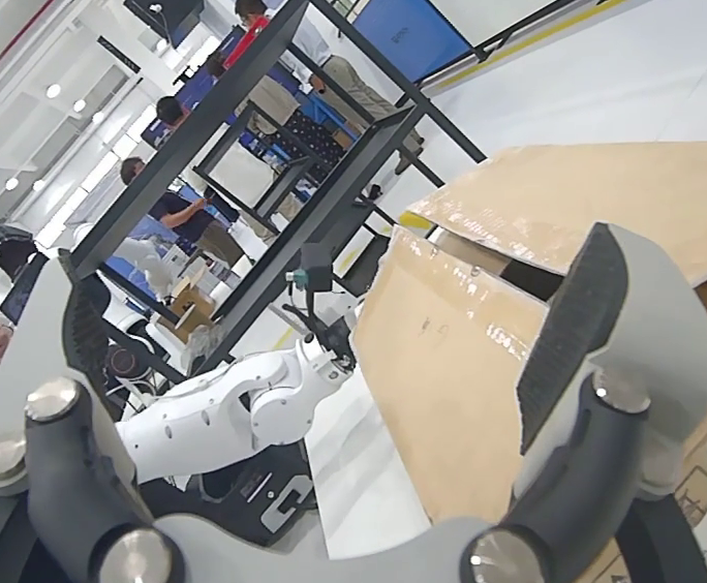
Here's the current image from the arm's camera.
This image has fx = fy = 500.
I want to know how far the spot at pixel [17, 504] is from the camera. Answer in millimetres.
roughly 80 mm
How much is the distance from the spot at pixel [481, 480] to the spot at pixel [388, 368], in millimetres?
roughly 148 mm
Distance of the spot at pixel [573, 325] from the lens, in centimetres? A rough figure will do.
roughly 9 cm
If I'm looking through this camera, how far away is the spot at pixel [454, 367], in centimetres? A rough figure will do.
roughly 31 cm
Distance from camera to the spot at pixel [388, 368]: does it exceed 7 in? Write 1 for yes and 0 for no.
1
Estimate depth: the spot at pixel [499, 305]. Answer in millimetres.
roughly 297 mm
